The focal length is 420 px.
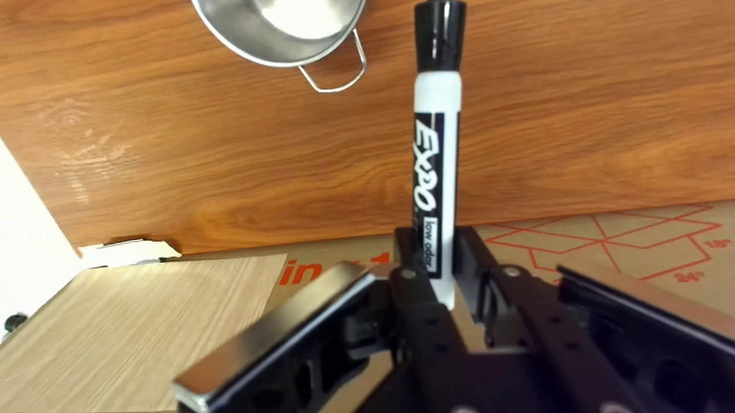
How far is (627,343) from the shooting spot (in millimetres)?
108

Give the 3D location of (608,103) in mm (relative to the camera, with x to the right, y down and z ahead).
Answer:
(167, -73, 293)

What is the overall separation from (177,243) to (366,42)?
246 millimetres

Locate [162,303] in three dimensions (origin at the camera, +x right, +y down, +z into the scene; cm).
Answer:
(-16.6, 7.7, 33.9)

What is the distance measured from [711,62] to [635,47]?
0.048 m

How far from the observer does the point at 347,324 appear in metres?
0.109

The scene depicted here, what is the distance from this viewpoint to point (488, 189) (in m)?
0.328

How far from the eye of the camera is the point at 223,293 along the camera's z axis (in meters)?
0.332

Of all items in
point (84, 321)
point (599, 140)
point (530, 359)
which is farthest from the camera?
point (84, 321)

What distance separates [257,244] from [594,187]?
280mm

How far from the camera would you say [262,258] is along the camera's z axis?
361mm

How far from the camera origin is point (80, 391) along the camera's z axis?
0.278m

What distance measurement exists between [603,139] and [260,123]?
254mm

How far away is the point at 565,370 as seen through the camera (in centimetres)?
8.1

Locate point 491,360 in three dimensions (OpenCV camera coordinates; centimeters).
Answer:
(2.6, 3.3, 9.1)

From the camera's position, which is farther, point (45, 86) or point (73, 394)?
point (45, 86)

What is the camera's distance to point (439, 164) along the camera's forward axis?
0.152 m

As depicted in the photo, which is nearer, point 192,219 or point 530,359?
point 530,359

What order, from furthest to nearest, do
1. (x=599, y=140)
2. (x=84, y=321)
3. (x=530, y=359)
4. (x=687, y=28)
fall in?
(x=84, y=321), (x=599, y=140), (x=687, y=28), (x=530, y=359)

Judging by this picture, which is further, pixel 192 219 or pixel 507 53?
pixel 192 219

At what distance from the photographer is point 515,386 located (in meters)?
0.086

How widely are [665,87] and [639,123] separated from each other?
0.027 metres

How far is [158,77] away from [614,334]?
32.7 cm
